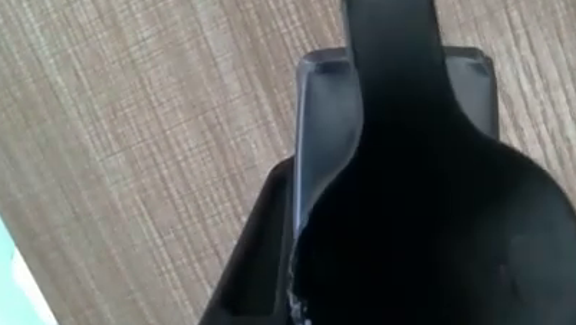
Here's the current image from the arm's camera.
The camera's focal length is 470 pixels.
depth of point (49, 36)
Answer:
0.193 m.
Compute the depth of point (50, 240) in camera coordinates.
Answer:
0.207 m.
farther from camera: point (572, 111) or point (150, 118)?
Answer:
Point (150, 118).
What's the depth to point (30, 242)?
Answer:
0.210 m.
